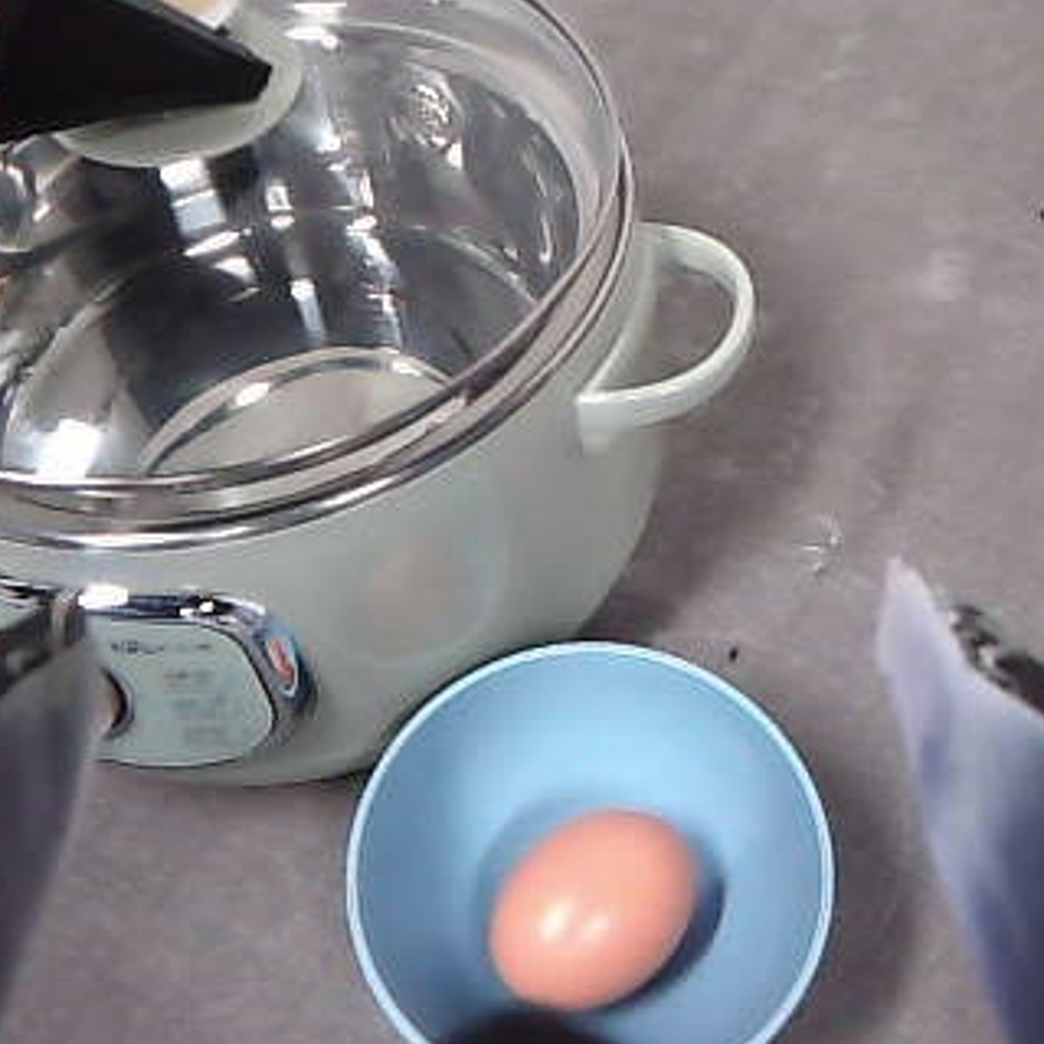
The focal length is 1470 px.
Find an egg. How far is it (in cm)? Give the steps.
Position in the image: (594, 904)
Opposite edges: (513, 994), (677, 829)
Apparent size = sqrt((677 - 513)^2 + (994 - 829)^2) = 233 px
True size ≈ 5.9 cm
Distance = focal length * true size / apparent size = 1470 * 5.9 / 233 = 37.2 cm
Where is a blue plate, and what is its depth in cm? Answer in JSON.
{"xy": [417, 865], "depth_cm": 39.6}
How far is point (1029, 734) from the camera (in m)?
0.106
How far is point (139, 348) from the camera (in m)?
0.508
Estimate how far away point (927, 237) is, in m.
0.578
